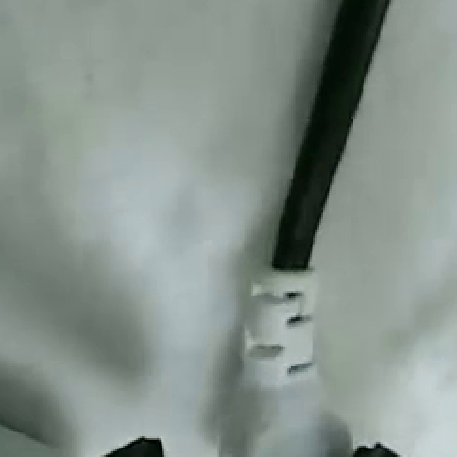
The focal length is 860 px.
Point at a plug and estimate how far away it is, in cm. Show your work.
Position in the image: (284, 446)
Endpoints: (222, 432), (350, 440)
Apparent size = sqrt((350 - 222)^2 + (440 - 432)^2) = 128 px
True size: about 2.0 cm
Depth = focal length * true size / apparent size = 860 * 2.0 / 128 = 13.4 cm
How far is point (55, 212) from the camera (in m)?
0.12
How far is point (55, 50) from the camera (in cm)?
11.1
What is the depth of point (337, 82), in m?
0.10
